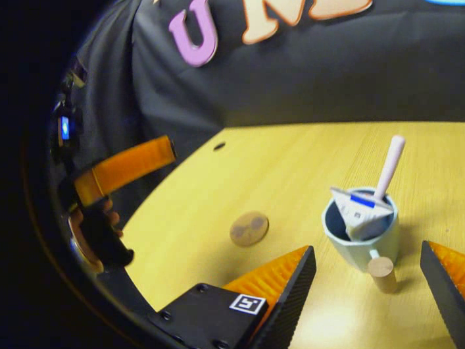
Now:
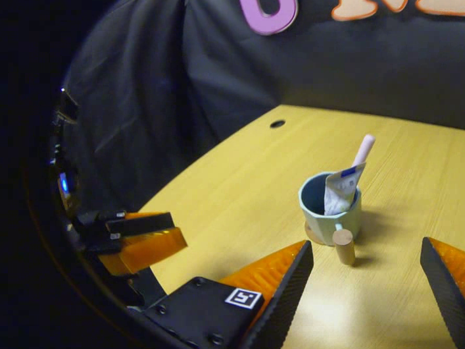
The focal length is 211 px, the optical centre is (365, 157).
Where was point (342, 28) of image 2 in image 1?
[255, 49]
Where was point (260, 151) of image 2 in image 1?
[207, 170]
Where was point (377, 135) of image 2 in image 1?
[301, 142]
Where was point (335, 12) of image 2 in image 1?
[245, 37]
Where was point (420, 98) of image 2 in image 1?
[331, 99]
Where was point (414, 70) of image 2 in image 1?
[319, 75]
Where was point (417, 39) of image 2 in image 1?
[314, 47]
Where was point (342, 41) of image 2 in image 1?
[258, 61]
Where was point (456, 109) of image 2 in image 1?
[366, 103]
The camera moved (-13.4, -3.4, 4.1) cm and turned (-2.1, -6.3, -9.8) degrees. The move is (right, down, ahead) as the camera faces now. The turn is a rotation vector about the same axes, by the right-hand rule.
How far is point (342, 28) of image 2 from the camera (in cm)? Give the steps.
Same point in image 1: (255, 49)
Lens distortion: too large to triangulate
Depth ≈ 41.2 cm
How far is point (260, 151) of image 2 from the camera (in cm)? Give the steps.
Same point in image 1: (207, 170)
Lens distortion: too large to triangulate
Depth ≈ 49.0 cm
